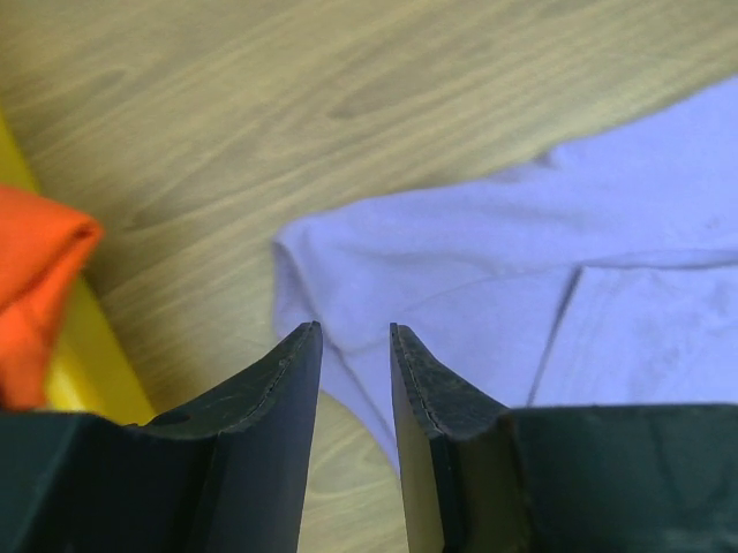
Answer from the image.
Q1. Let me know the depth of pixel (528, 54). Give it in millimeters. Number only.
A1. 223

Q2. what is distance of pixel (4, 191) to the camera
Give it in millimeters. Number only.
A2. 163

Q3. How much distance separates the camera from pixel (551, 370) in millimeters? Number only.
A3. 232

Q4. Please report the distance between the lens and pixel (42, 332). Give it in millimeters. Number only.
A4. 169

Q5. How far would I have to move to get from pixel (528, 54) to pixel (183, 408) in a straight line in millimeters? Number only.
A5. 227

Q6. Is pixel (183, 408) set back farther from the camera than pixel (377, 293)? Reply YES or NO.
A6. NO

